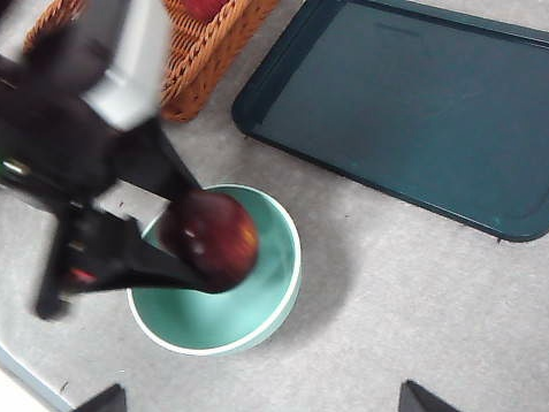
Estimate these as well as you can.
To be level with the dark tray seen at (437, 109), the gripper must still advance 12.0 in.
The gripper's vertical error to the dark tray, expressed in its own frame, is 1.8 in up.
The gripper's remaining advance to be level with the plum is 6.6 in.
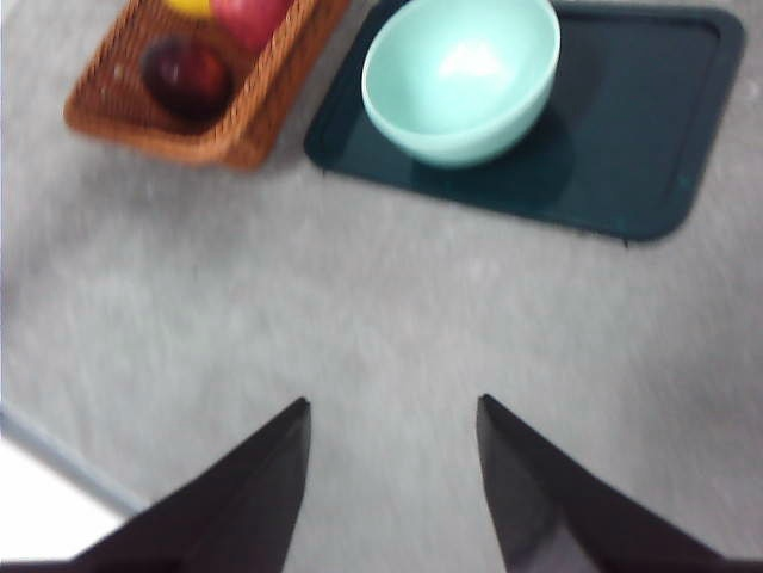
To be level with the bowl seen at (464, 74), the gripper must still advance 11.9 in.
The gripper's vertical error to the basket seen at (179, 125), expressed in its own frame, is 1.2 in up.
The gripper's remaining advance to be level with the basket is 15.3 in.
